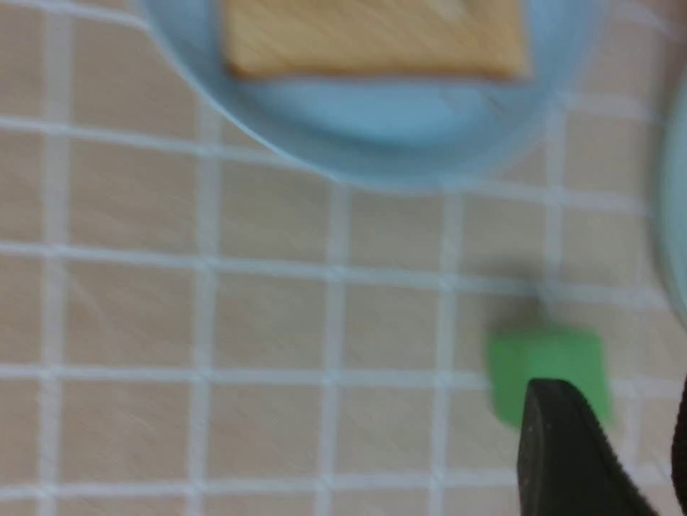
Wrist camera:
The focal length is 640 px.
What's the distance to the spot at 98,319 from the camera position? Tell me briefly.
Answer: Close to 0.229 metres.
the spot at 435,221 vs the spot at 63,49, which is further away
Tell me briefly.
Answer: It would be the spot at 435,221.
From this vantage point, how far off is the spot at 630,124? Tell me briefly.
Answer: 0.292 metres, roughly.
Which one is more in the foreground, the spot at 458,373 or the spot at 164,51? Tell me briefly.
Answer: The closer one is the spot at 164,51.
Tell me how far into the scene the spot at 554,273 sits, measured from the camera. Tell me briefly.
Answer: Around 0.283 metres.
